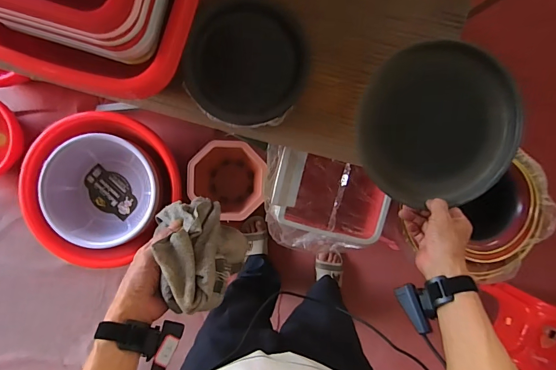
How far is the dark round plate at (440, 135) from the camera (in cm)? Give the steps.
Opposite edges: (449, 39), (449, 206)
Actual size ~ 26.0 cm
Size in the image = 206 - 39 = 167 px
Focal length ~ 360 px
Depth = focal length * actual size / size in the image = 360 * 26.0 / 167 = 56.0 cm
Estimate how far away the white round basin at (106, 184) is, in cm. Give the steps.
Opposite edges: (37, 191), (159, 191)
Actual size ~ 40.1 cm
Size in the image = 159 - 37 = 122 px
Depth = focal length * actual size / size in the image = 360 * 40.1 / 122 = 118.3 cm
